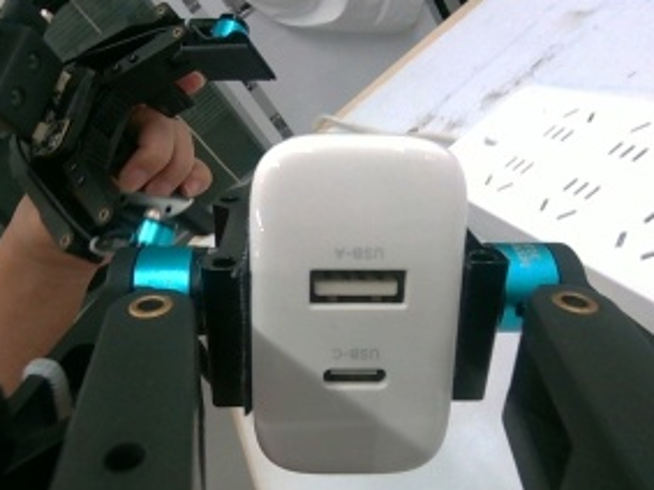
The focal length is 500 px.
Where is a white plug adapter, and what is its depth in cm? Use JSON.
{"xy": [359, 197], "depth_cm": 8.0}
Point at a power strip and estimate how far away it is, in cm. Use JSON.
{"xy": [638, 179], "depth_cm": 20.2}
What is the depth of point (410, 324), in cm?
8.3
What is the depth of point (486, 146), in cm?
28.4
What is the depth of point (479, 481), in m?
0.187
